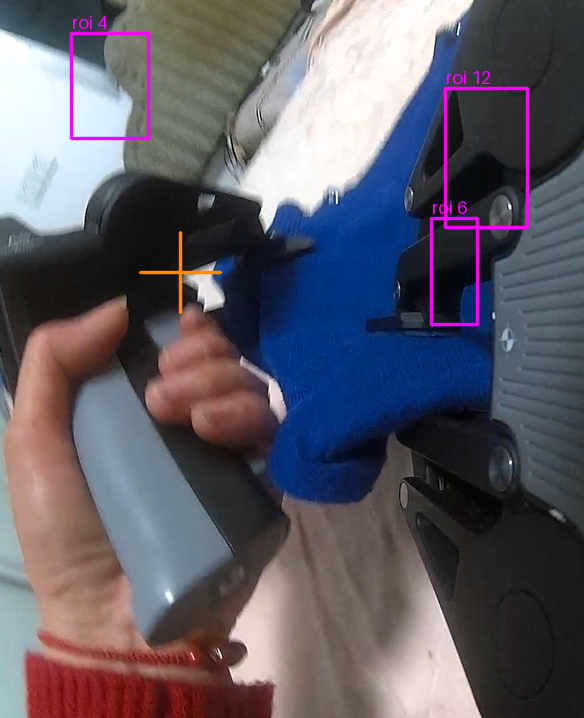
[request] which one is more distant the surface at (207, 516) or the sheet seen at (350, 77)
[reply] sheet seen at (350, 77)
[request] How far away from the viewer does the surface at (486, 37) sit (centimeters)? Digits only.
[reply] 5.1
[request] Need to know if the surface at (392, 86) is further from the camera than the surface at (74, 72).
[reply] no
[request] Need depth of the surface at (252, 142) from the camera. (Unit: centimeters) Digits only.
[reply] 116.5
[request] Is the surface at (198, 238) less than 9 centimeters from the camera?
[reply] no
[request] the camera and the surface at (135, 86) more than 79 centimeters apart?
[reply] yes
